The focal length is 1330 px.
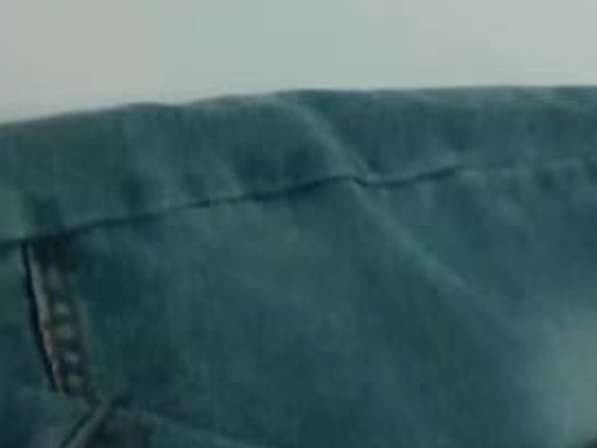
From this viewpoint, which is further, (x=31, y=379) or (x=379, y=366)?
(x=379, y=366)

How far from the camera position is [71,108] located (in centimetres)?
34.4

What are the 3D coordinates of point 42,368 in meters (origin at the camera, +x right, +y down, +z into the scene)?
(-0.054, 0.031, 0.278)

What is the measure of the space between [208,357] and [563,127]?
0.21 meters

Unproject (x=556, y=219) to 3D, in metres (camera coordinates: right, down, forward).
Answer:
(0.083, -0.001, 0.439)

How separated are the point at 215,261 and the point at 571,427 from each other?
0.389ft

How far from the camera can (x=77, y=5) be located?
371 mm

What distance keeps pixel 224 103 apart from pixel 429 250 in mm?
77

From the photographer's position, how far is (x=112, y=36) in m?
0.37

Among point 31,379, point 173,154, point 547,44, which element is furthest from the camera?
point 547,44

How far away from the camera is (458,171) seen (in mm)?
421

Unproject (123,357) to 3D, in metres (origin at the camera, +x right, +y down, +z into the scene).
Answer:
(-0.039, 0.030, 0.294)

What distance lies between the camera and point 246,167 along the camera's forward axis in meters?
0.35

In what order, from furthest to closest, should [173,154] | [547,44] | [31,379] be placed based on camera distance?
[547,44] > [173,154] > [31,379]

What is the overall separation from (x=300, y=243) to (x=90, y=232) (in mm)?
67

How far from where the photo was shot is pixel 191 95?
0.38 m

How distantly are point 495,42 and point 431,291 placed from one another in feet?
0.48

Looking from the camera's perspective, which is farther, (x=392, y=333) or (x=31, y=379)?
(x=392, y=333)

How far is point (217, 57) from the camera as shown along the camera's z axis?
1.287 ft

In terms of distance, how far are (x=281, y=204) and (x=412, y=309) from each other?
0.153 feet

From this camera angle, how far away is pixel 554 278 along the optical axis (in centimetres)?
41.8

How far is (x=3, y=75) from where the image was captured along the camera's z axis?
33.7 centimetres
